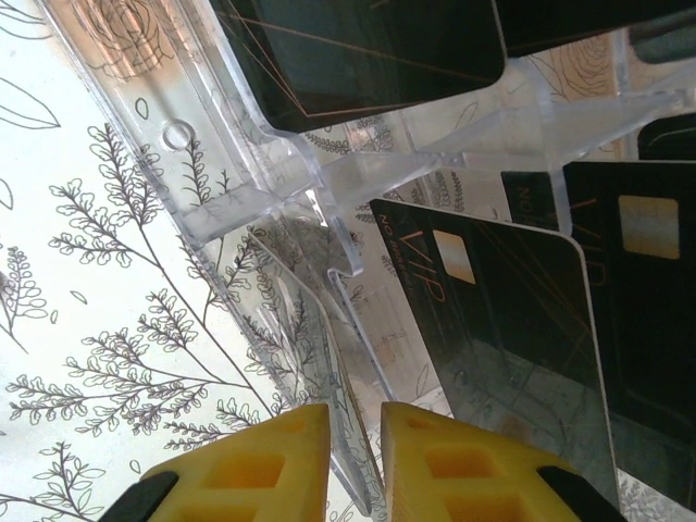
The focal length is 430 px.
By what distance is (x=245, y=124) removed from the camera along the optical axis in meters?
0.109

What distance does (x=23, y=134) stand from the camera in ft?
0.309

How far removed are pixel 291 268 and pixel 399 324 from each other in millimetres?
45

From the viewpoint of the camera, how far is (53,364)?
0.112m

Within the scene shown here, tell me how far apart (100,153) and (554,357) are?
107 mm

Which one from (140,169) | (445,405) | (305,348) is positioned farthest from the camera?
(445,405)

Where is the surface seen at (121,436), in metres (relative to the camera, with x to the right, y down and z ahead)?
(-0.069, 0.052, 0.125)

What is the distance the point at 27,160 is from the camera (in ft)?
0.315

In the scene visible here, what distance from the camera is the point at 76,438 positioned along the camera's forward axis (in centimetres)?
12.1

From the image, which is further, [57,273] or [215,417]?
[215,417]

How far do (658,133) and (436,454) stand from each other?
6.0cm

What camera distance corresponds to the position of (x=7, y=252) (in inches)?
3.96

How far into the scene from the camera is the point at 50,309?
0.353 ft

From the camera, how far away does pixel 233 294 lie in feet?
0.402

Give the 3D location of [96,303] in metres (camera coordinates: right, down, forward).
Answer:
(-0.067, 0.011, 0.111)

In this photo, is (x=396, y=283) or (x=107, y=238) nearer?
(x=107, y=238)

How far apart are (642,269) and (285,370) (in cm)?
10.2

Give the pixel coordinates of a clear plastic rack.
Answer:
(273, 163)
